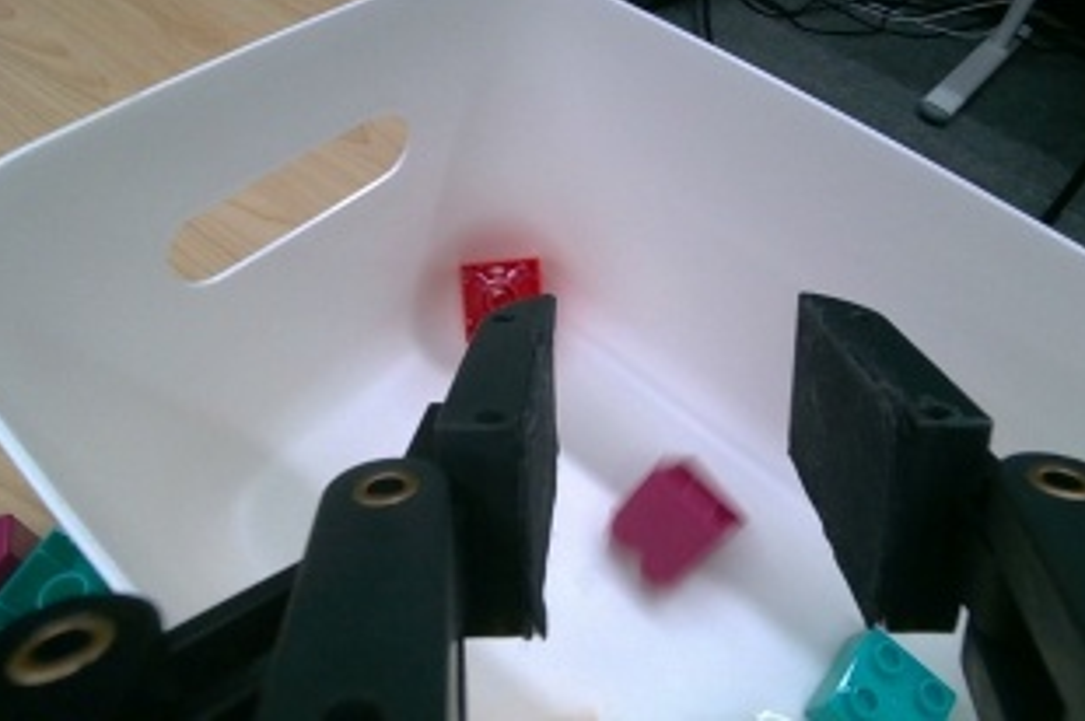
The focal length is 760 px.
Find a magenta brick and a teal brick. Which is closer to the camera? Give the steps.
Magenta brick: pixel (670, 519), depth ≈ 26.0 cm
Teal brick: pixel (876, 673), depth ≈ 23.1 cm
Comparison: 23.1 < 26.0
Closer: teal brick
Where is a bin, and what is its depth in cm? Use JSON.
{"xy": [225, 145], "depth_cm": 19.5}
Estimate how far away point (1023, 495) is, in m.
0.065
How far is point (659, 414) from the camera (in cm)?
30.3
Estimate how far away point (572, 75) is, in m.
0.245
